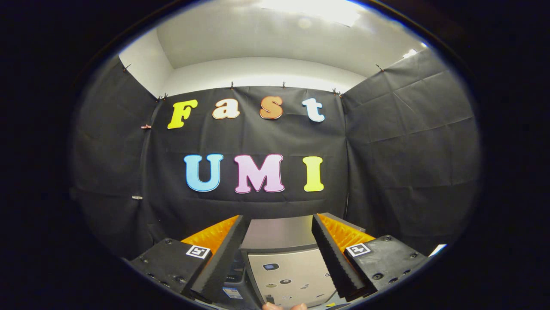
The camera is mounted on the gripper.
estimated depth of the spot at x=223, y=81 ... 138.1 cm.
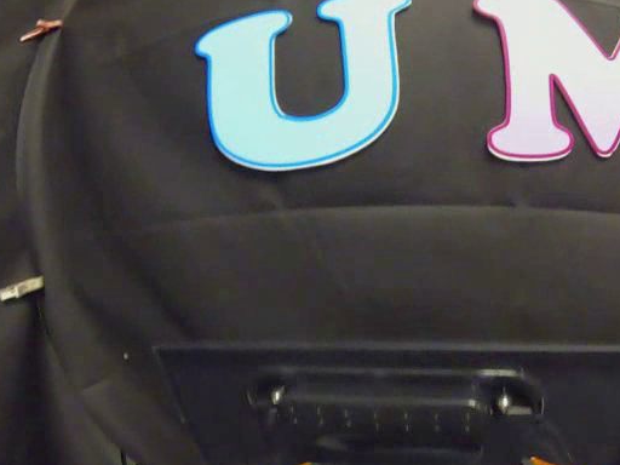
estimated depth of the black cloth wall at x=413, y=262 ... 53.4 cm.
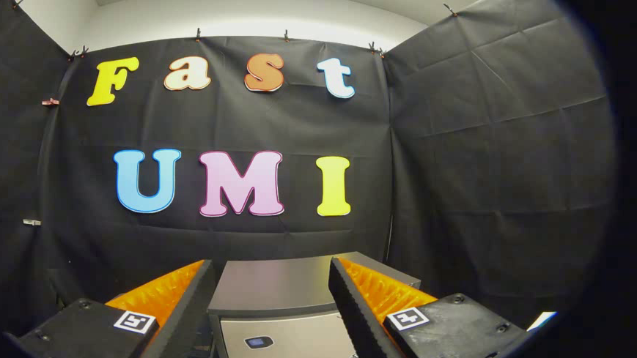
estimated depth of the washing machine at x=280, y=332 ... 35.2 cm.
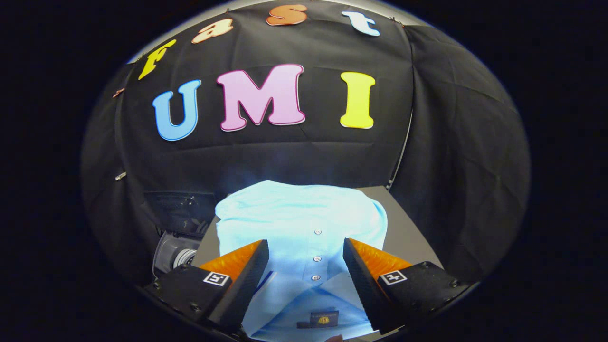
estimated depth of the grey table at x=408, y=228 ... 25.1 cm.
